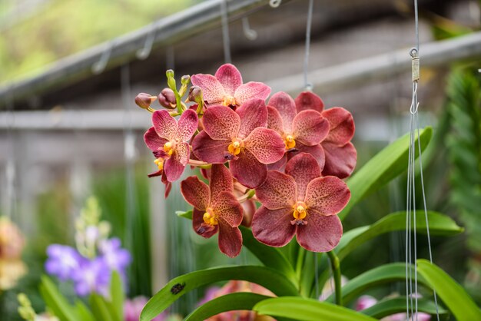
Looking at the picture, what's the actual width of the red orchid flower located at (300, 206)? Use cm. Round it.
8 cm
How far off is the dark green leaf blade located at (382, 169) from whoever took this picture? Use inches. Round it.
31 in
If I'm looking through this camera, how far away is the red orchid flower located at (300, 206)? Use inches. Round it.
27 in
